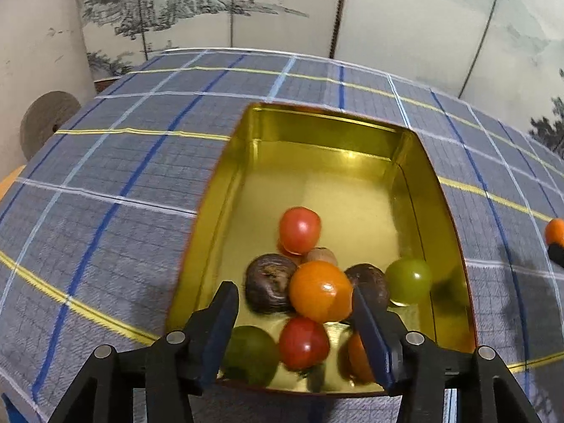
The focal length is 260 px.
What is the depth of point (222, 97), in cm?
33.4
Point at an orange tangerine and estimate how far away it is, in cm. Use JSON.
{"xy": [320, 291], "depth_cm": 13.3}
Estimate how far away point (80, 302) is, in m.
0.145
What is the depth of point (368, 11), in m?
0.594
